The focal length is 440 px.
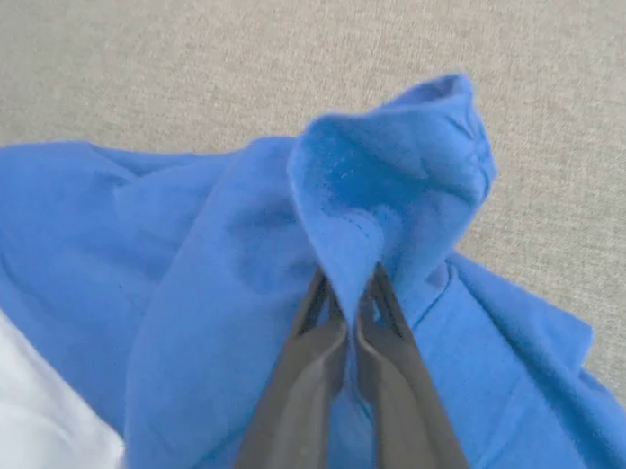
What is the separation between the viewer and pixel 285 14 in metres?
0.224

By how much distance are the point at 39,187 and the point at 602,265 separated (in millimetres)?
205

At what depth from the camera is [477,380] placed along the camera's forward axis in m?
0.130

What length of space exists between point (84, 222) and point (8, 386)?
0.053 m

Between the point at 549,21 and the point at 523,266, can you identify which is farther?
the point at 549,21

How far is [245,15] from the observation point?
0.226 metres

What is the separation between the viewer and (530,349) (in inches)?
5.19

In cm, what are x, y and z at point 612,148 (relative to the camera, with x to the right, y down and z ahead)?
(12.7, -3.6, 18.1)

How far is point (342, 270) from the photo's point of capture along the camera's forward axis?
9.2 cm

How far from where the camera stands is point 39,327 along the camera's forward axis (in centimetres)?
14.2

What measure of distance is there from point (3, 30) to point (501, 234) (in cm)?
27.2

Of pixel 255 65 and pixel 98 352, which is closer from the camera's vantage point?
pixel 98 352

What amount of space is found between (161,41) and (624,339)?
24.2cm

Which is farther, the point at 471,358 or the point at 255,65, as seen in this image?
the point at 255,65

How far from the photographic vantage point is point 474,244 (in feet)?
0.559

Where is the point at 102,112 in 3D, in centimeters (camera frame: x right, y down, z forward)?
(-9.8, -5.7, 21.1)

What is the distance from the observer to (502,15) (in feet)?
0.703
